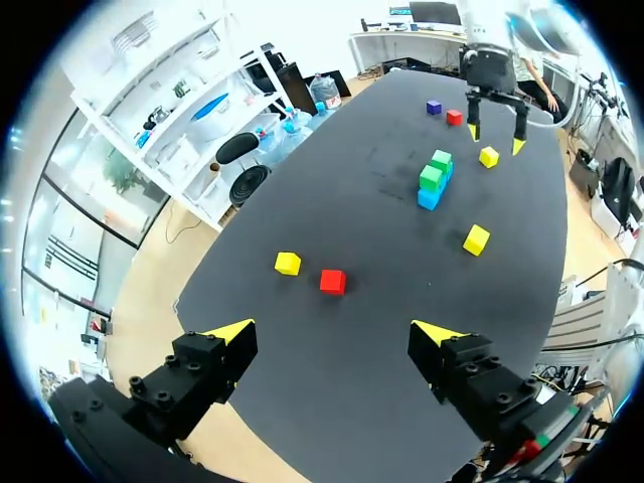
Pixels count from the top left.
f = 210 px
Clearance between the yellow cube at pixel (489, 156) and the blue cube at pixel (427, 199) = 148 millimetres
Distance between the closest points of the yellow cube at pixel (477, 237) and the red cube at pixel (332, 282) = 190 millimetres
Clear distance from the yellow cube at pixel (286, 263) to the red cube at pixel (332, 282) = 56 millimetres
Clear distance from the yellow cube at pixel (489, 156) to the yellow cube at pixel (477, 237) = 167 millimetres
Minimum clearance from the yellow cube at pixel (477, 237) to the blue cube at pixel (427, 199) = 76 millimetres
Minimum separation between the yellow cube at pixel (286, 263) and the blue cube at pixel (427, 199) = 225 millimetres
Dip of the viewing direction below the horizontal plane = 56°
